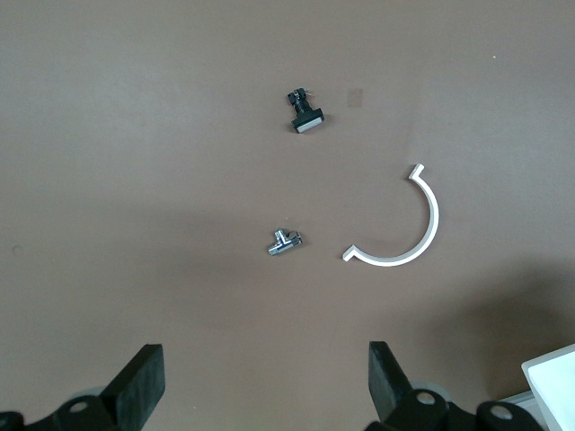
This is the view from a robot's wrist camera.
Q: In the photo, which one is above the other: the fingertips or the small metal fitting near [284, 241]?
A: The small metal fitting near [284, 241]
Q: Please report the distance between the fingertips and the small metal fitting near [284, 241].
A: Around 0.417 m
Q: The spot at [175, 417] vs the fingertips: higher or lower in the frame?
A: Lower
